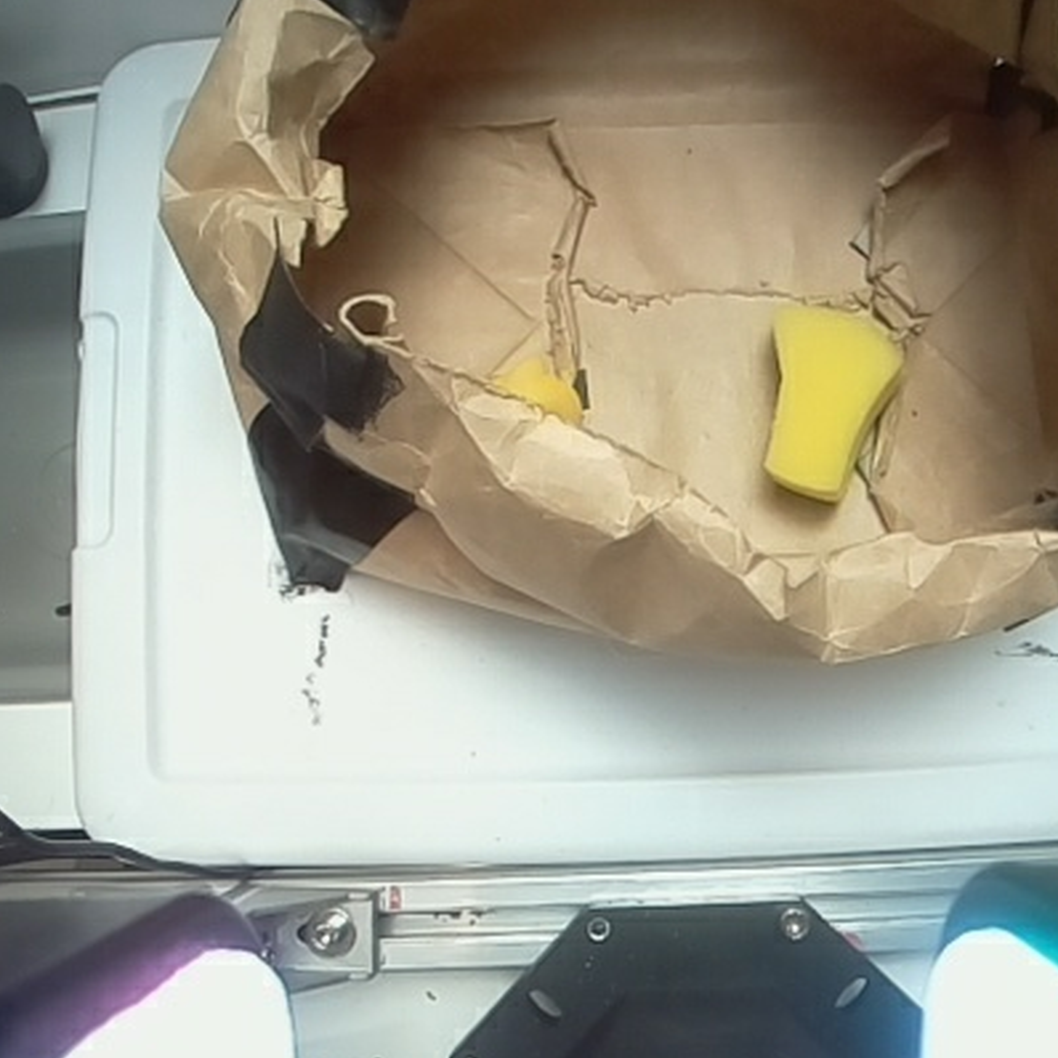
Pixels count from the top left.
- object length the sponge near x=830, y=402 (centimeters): 5.9
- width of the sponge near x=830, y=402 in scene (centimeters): 3.3
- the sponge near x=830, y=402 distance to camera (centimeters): 26.9
